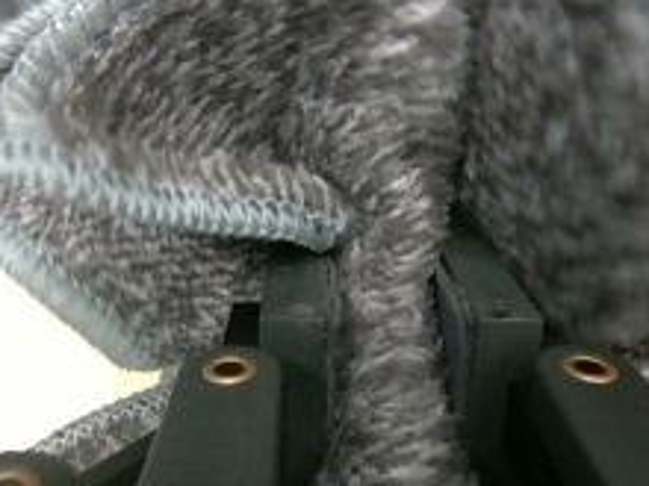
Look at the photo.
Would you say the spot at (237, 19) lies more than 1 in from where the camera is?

yes

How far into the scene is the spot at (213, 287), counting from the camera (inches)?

The depth is 3.7 in.

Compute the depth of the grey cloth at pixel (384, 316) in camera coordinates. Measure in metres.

The depth is 0.084 m.

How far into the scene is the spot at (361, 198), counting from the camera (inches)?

The depth is 3.5 in.

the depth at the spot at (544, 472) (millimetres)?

About 69 mm.

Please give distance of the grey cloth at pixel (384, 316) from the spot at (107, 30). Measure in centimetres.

Somewhere around 5.0 cm.

